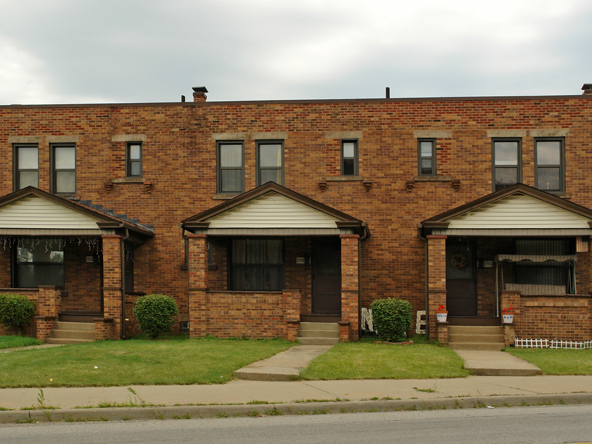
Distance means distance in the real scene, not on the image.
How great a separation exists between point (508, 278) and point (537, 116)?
4.95m

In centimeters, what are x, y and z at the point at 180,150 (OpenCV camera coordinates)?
(-359, -224, 2036)

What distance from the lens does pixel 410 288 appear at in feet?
64.4

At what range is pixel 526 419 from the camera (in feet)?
28.2

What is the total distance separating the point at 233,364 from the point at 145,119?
10674 millimetres

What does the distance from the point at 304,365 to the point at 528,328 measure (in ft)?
24.0

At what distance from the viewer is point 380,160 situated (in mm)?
19991

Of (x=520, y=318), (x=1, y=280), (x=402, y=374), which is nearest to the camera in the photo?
(x=402, y=374)

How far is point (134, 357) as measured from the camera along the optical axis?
1260 centimetres

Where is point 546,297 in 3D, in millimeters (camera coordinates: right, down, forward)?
(6471, 1951, 17051)

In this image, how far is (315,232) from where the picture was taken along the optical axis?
698 inches

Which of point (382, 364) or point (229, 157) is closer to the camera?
point (382, 364)

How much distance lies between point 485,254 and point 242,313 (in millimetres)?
7424

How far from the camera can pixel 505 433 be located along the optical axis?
25.4 feet

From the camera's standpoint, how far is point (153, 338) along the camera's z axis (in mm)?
17741

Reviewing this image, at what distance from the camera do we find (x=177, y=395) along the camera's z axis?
9.55 meters

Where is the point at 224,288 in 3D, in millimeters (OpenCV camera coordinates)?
(-2181, 2029, 19836)

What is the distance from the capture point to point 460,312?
19411mm

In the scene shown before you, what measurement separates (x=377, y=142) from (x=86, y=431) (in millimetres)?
14060

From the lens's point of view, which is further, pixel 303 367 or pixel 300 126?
pixel 300 126

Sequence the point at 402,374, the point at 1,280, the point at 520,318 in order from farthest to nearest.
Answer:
the point at 1,280, the point at 520,318, the point at 402,374

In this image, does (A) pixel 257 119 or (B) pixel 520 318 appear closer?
(B) pixel 520 318

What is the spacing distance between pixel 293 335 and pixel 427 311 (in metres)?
3.64
